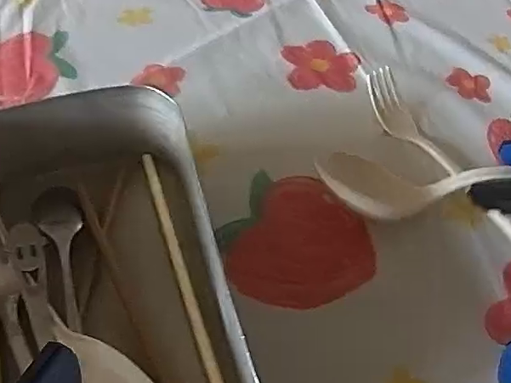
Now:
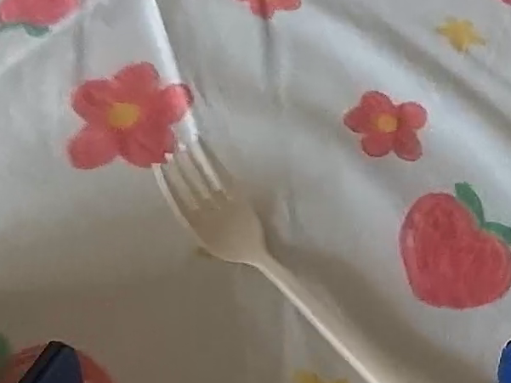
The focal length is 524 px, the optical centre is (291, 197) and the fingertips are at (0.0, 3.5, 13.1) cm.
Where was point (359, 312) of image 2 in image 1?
[472, 170]
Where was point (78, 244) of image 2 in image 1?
[308, 125]
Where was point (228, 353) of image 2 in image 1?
[409, 182]
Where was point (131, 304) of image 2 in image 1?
[348, 156]
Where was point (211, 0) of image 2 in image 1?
[353, 11]
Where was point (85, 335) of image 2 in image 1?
[321, 171]
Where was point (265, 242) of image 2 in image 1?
[419, 131]
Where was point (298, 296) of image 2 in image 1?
[441, 158]
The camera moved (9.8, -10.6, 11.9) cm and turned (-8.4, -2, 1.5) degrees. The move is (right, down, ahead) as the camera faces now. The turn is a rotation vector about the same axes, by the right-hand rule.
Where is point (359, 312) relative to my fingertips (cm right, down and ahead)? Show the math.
Same point in image 1: (472, 170)
Lens distortion: small
Without the rotation = (472, 170) rotated by (8.4, 2, -1.5) degrees = (495, 86)
Shift in y = 86 − 312 = -226 px
Pixels from centre = 86 − 197 = -111 px
Depth = (focal length × move down − pixels from centre × move ahead) / shift = (524 × (-10.6) − (-111) × 11.9) / (-226) = (-5554.4 − (-1320.9)) / (-226) = -4233.5 / (-226) = 18.7 cm
Right of the camera = (x − centre x) × depth / focal length = (359 − 291) × 18.7 / 524 = 2.4 cm
Down from the camera = (y − centre y) × depth / focal length = (312 − 197) × 18.7 / 524 = 4.1 cm
Offset = (right, down, depth) − fingertips = (2.4, 4.1, 18.7) − (0.0, 3.5, 13.1) = (2.4, 0.6, 5.6) cm
Would closing now pinch that exact spot? no
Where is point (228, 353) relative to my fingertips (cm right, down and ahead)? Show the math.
Same point in image 1: (409, 182)
Lens distortion: small
Without the rotation = (409, 182) rotated by (8.4, 2, -1.5) degrees = (429, 100)
Shift in y = 100 − 353 = -253 px
Pixels from centre = 100 − 197 = -97 px
Depth = (focal length × move down − pixels from centre × move ahead) / shift = (524 × (-10.6) − (-97) × 11.9) / (-253) = (-5554.4 − (-1154.3)) / (-253) = -4400.1 / (-253) = 17.4 cm
Right of the camera ≈ -2.2 cm
Down from the camera ≈ 5.4 cm
Offset = (right, down, depth) − fingertips = (-2.2, 5.4, 17.4) − (0.0, 3.5, 13.1) = (-2.2, 1.9, 4.3) cm
Would closing now pinch that exact spot? no
